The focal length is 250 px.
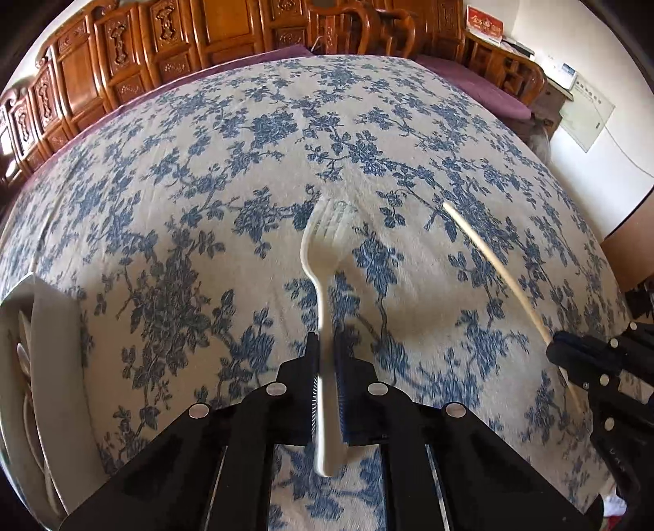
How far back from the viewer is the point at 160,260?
15.1 cm

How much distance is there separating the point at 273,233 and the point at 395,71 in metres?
0.412

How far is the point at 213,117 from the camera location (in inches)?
9.24

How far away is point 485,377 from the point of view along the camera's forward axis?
12.2 centimetres

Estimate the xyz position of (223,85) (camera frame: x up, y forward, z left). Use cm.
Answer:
(30.5, 28.6, 16.3)

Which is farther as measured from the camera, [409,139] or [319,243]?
[409,139]

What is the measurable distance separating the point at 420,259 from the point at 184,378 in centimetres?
16.2

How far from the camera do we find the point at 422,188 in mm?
184

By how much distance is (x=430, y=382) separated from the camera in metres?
0.122

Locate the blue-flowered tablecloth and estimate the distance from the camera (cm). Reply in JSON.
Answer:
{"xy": [204, 184], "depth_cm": 18.2}

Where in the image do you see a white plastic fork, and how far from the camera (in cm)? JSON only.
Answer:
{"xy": [322, 261], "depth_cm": 15.1}

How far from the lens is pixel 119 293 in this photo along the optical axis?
138 mm

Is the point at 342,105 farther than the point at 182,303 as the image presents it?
Yes

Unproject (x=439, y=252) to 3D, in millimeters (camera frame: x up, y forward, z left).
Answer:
(18, 158, -77)

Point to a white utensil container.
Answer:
[44, 326]

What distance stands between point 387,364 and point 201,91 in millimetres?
446

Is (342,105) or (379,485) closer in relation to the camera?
(379,485)

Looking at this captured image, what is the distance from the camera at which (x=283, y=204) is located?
0.562 ft

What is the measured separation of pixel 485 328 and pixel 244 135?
26.4cm

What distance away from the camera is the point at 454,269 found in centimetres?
15.3
